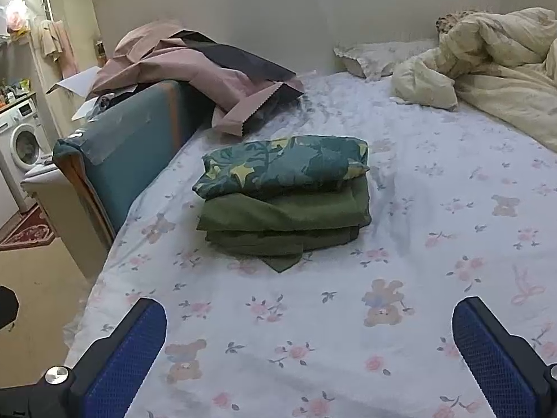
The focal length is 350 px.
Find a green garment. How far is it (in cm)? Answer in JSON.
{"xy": [262, 166], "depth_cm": 53.9}
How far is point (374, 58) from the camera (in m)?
1.406
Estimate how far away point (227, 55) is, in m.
1.152
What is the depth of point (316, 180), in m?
0.532
